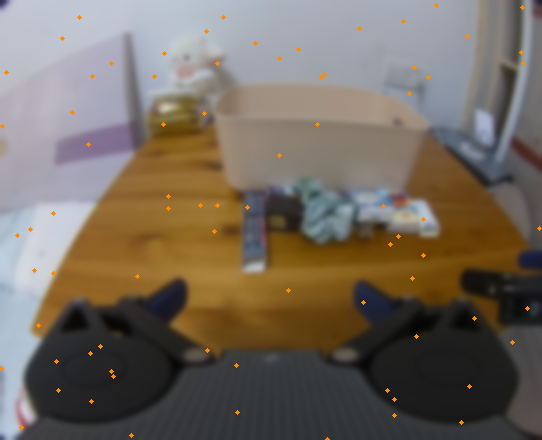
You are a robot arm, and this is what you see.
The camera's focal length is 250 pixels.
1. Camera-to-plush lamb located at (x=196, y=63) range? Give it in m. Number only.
0.541
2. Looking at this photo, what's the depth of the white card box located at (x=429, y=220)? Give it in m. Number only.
0.296
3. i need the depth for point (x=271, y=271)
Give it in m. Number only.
0.260
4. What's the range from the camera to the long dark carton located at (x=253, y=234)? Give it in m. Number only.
0.267
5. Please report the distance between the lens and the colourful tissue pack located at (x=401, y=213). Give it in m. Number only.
0.295
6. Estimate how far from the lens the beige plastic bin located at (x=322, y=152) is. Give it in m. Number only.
0.291
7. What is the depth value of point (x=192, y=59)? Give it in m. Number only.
0.530
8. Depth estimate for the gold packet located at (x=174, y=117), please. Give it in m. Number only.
0.516
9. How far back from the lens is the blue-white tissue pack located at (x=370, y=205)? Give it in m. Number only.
0.280
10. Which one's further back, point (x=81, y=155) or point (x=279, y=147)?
point (x=81, y=155)
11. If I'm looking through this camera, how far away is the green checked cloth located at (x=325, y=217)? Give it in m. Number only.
0.277
